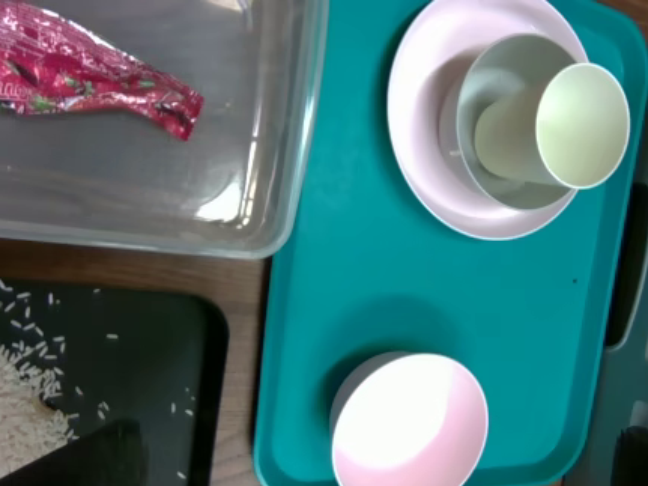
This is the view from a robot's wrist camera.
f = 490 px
Along the image's horizontal axis, which side of the red wrapper at x=44, y=68 do the jaws fall on?
(1) left
(2) right
Answer: 2
To end up at the red wrapper at x=44, y=68, should the teal tray at x=388, y=285 be nudged left or right?
(1) right
(2) left
Answer: 2
Looking from the red wrapper at x=44, y=68 in the image, is the teal tray at x=388, y=285 up or down?
(1) down
(2) up
Answer: 1
The red wrapper at x=44, y=68 is the target. Does the teal tray at x=388, y=285 need to go farther from the camera or closer to it to reach it? Pick one.
(1) closer
(2) farther
Answer: 1
